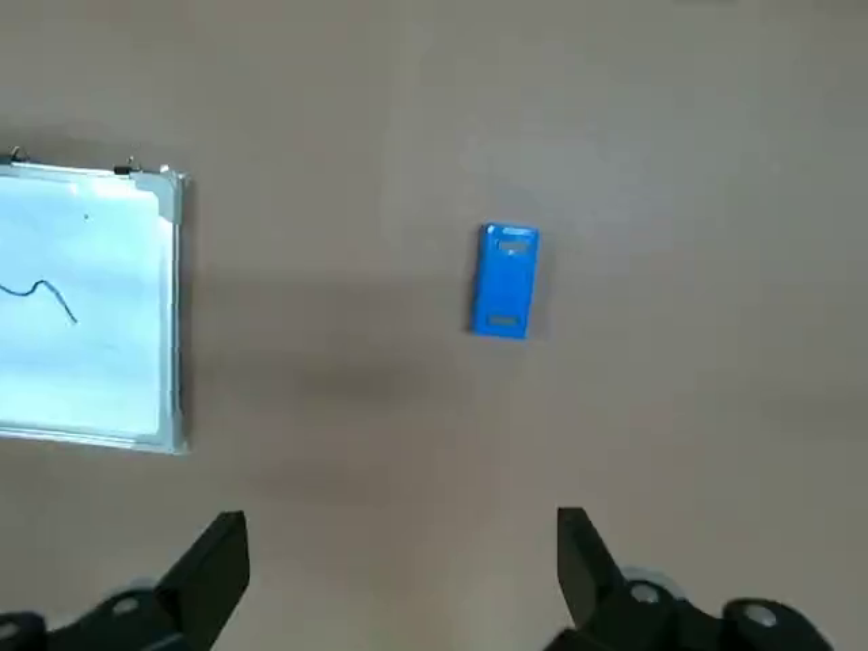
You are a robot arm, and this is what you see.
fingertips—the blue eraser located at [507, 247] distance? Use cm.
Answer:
~37.8 centimeters.
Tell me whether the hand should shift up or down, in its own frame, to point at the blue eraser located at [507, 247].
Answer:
Up.
